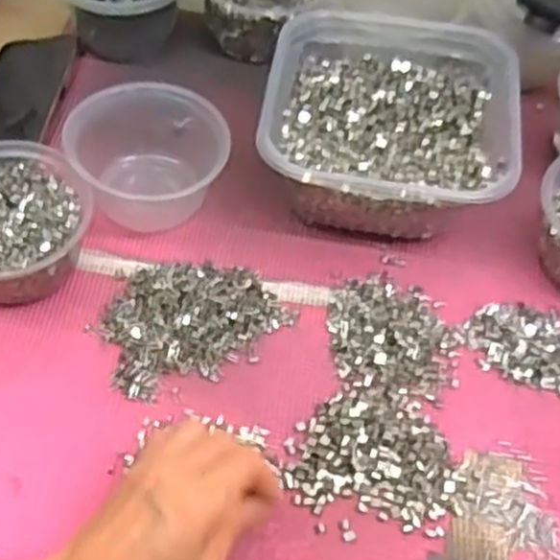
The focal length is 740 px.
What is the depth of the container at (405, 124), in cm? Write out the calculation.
Edge pixels: (256, 126), (521, 126)
Physical size ≈ 19.7 cm
Apparent size = 521 - 256 = 265 px
Distance from the camera = focal length · physical size / apparent size = 740 · 19.7 / 265 = 55.0 cm
